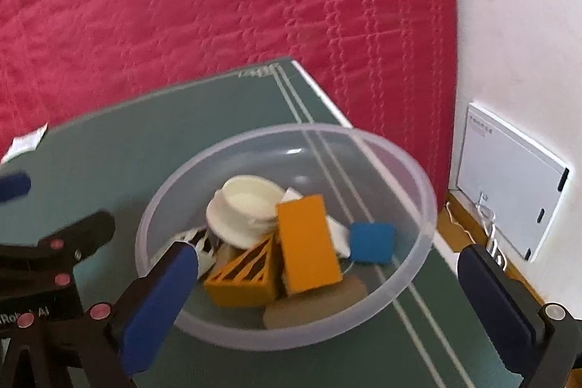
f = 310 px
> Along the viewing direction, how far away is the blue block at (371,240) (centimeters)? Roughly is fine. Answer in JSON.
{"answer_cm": 21}
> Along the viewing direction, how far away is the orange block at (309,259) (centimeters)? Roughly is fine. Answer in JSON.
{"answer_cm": 17}
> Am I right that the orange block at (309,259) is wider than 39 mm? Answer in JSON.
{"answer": false}
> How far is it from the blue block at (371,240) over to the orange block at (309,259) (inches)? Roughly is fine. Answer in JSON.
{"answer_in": 2}
